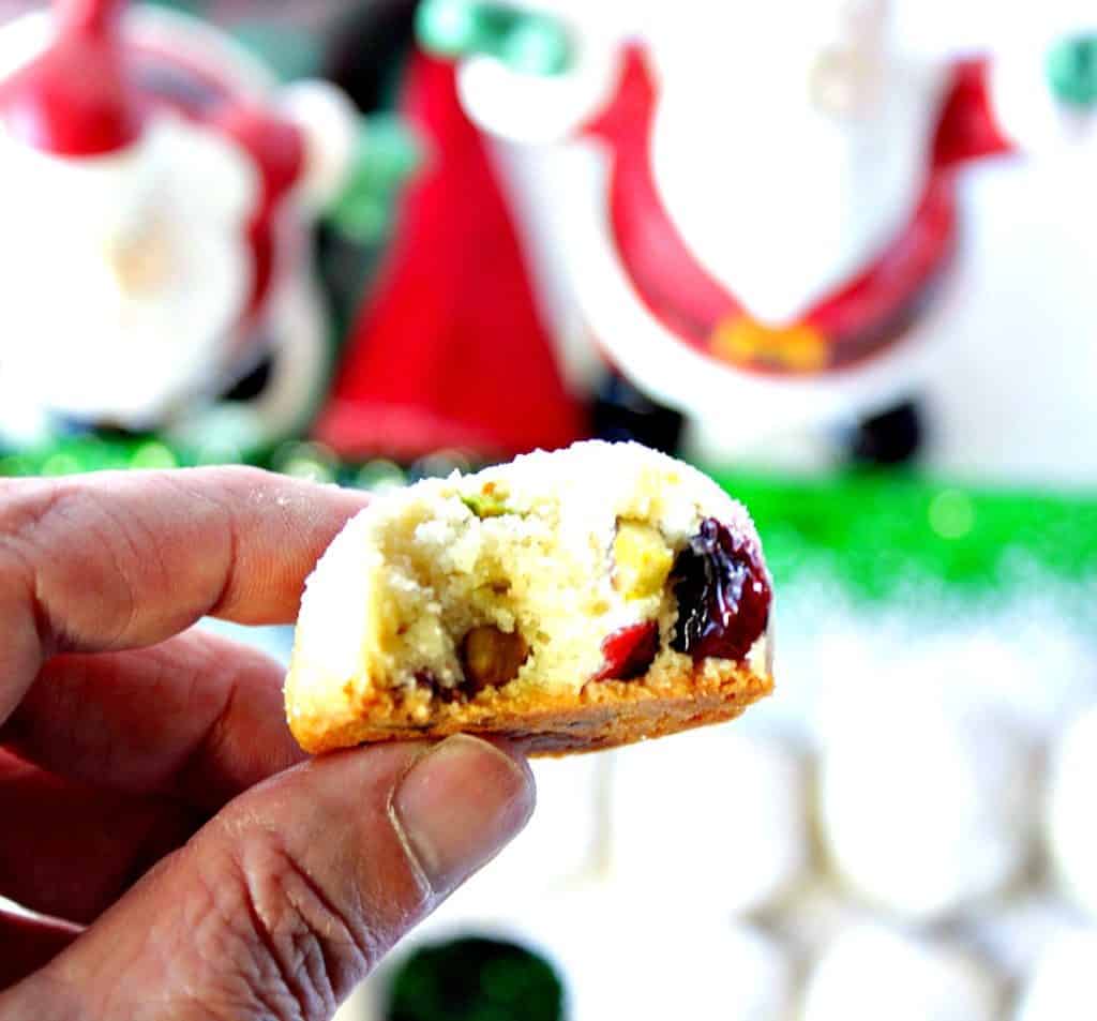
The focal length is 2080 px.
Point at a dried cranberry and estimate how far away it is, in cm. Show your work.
Pixel: (720, 595)
Opposite edges: (718, 521), (720, 658)
Size in pixels = sqrt((720 - 718)**2 + (658 - 521)**2) = 137 px
True size ~ 1.4 cm
Depth = focal length * true size / size in pixels = 2080 * 1.4 / 137 = 21.3 cm
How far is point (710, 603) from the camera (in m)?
0.21
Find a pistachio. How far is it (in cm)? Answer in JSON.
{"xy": [640, 559], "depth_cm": 21.5}
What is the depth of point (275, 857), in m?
0.21
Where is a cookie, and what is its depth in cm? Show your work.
Pixel: (536, 606)
Opposite edges: (295, 643), (769, 576)
Size in pixels = sqrt((769 - 295)**2 + (643 - 576)**2) = 479 px
True size ~ 5.0 cm
Depth = focal length * true size / size in pixels = 2080 * 5.0 / 479 = 21.7 cm
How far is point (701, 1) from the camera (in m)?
0.30
